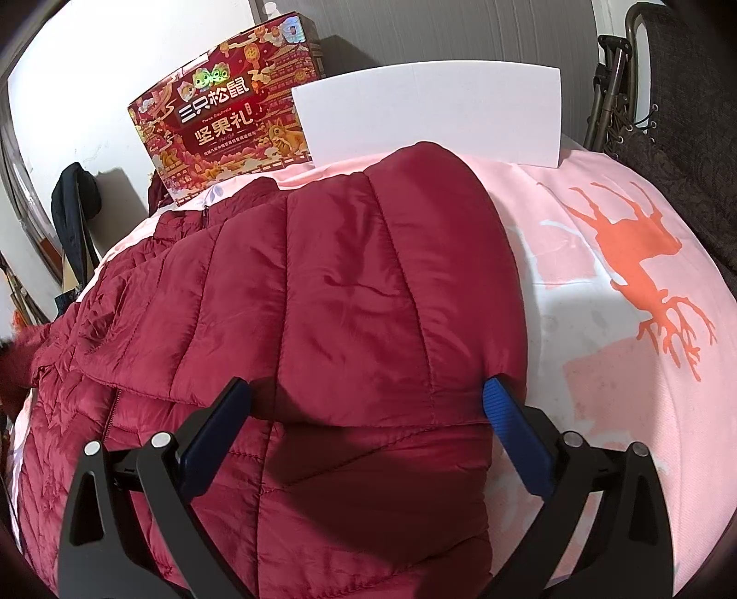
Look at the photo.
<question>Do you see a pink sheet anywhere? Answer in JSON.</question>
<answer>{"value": true}</answer>
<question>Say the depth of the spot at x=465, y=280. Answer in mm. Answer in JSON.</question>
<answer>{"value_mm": 121}</answer>
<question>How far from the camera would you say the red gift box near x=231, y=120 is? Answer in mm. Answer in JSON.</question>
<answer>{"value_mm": 396}</answer>
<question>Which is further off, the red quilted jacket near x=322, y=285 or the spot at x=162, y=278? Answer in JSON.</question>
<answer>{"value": "spot at x=162, y=278"}</answer>
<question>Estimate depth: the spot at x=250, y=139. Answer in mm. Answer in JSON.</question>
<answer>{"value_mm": 432}</answer>
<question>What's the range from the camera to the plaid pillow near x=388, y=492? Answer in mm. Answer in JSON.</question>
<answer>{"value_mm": null}</answer>
